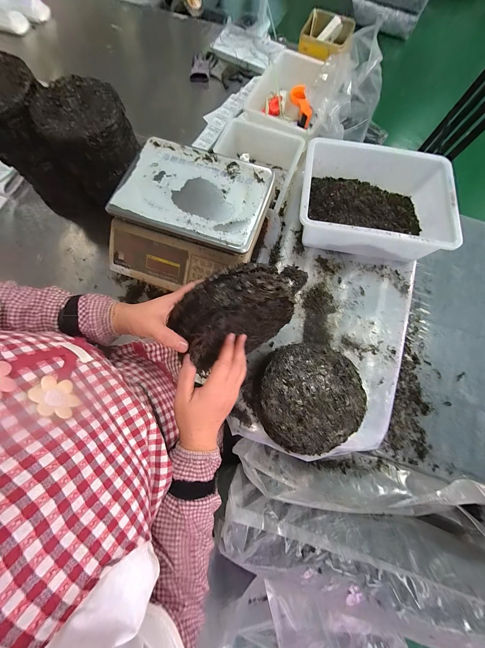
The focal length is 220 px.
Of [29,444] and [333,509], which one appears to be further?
[333,509]

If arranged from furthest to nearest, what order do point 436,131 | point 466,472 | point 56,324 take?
point 436,131 > point 466,472 > point 56,324

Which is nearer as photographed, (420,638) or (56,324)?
(56,324)

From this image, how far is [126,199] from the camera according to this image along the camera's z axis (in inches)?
19.31

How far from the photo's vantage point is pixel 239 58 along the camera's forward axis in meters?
1.023

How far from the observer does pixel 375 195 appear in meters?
0.629

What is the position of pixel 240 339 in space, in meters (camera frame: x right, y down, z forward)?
(-0.004, 0.023, 0.348)

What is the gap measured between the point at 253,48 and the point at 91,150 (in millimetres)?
1027

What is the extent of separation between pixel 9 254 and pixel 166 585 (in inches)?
40.23

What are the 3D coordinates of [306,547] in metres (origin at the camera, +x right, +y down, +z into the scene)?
(0.132, 0.459, 0.463)

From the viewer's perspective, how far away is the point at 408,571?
0.459 m

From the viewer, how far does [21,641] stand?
12.3cm

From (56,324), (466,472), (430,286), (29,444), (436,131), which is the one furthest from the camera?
(436,131)

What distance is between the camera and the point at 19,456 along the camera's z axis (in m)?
0.162

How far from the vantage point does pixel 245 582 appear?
596 millimetres

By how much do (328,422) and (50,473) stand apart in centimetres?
40.8

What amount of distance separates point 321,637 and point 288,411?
2.282 ft

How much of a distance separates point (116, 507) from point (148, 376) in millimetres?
215

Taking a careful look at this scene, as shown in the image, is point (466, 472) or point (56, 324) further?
point (466, 472)

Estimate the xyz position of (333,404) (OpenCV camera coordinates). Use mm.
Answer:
(176, 155, 435)

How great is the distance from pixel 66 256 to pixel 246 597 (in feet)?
3.619

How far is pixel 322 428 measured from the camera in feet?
1.394

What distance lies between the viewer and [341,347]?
540 millimetres
